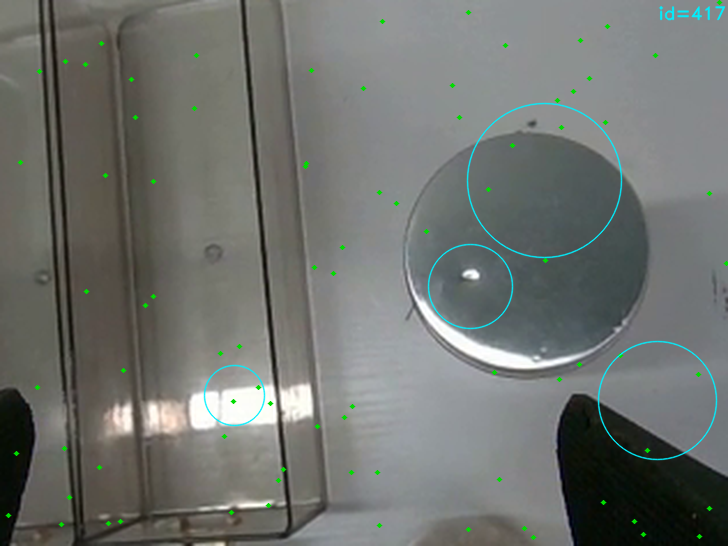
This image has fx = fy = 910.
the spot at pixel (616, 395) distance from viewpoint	35.0 cm
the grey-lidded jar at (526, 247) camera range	21.4 cm
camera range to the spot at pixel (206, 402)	37.7 cm
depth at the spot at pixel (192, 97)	39.4 cm
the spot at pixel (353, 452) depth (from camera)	36.4 cm
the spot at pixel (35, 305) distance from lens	39.6 cm
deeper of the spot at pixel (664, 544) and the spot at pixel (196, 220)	the spot at pixel (196, 220)
